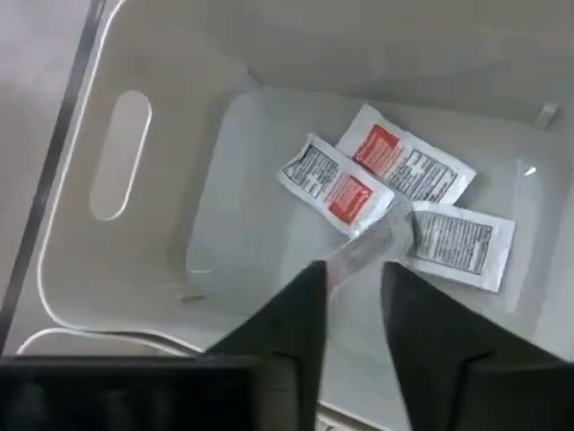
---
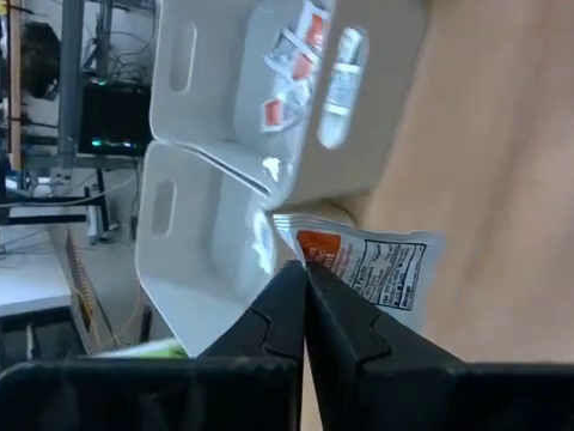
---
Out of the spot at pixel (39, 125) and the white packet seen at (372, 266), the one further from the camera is the spot at pixel (39, 125).
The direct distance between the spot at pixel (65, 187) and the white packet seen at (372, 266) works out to 421 centimeters.
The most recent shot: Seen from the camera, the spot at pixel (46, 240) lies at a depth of 427 centimeters.
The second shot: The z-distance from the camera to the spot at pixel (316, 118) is 19 centimeters.
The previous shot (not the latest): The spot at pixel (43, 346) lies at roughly 15 centimeters from the camera.
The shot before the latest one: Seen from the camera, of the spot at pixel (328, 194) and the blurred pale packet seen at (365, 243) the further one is the spot at pixel (328, 194).
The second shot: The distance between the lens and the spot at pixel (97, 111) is 239 centimeters.
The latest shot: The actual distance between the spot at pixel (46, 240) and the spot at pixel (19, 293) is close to 65 centimeters.
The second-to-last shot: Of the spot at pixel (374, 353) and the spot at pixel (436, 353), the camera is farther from the spot at pixel (374, 353).
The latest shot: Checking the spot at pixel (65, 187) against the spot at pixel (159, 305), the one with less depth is the spot at pixel (159, 305).
